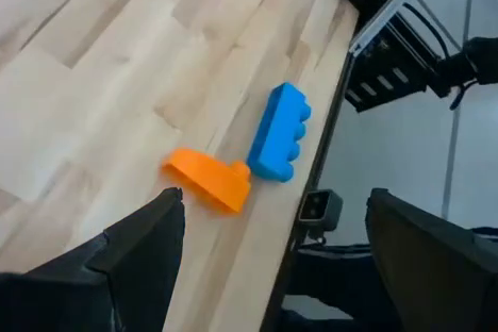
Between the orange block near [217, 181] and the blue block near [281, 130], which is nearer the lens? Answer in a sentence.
The orange block is nearer.
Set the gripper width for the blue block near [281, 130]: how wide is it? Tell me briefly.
Around 5.7 centimeters across.
